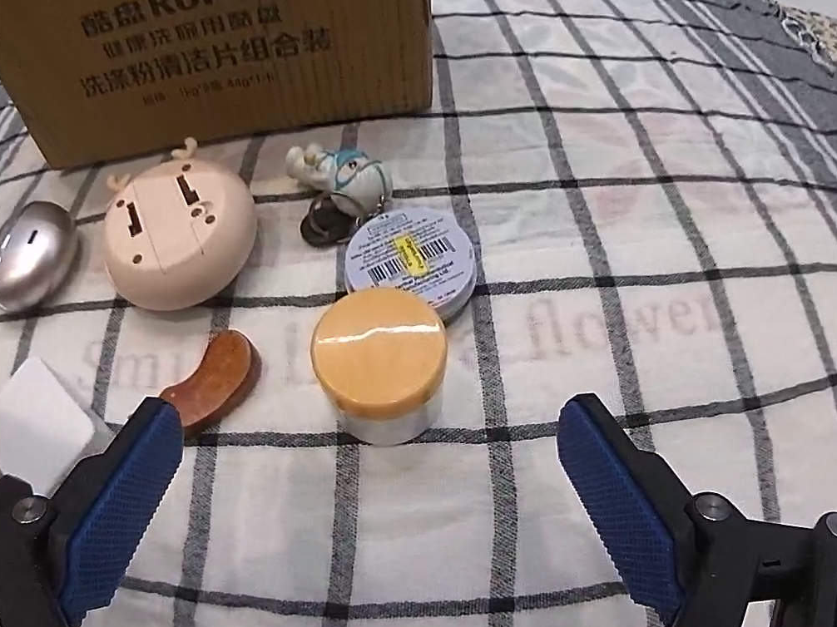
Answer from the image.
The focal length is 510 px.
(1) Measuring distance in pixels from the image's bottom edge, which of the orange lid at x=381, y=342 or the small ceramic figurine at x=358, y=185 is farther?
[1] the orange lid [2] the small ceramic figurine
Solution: [2] the small ceramic figurine
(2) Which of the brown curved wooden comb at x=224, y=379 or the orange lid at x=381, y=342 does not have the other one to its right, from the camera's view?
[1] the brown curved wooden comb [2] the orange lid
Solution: [2] the orange lid
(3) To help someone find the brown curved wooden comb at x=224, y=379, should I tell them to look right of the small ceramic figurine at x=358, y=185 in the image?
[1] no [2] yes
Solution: [1] no
